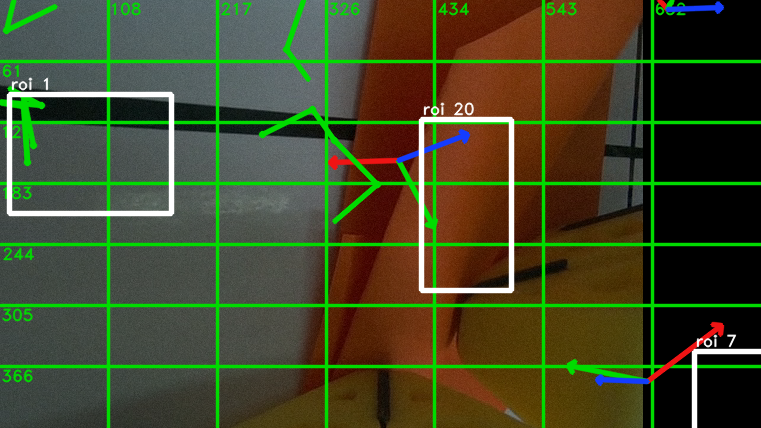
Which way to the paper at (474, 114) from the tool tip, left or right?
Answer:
Right
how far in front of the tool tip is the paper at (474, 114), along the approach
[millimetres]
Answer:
15 mm
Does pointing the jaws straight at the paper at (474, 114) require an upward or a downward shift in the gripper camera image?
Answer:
Up
